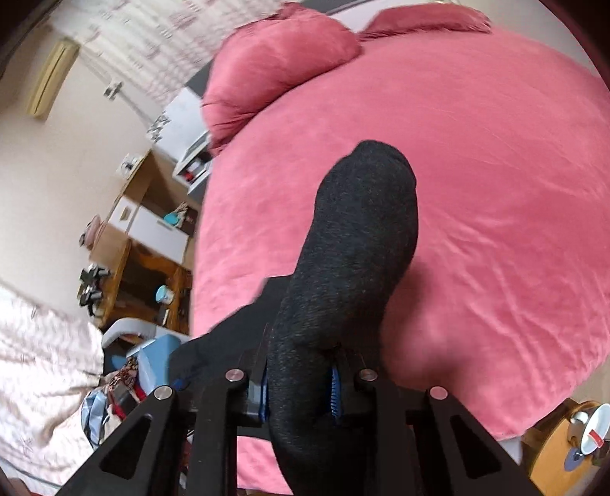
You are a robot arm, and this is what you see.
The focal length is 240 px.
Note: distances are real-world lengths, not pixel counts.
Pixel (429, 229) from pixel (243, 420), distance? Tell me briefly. Around 0.30 m, point to point.
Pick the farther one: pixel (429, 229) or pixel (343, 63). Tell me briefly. It would be pixel (343, 63).
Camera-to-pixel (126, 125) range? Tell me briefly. Close to 1.38 m.
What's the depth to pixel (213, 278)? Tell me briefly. Maybe 0.51 m.
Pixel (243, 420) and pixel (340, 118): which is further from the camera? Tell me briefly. Pixel (340, 118) is the farther one.
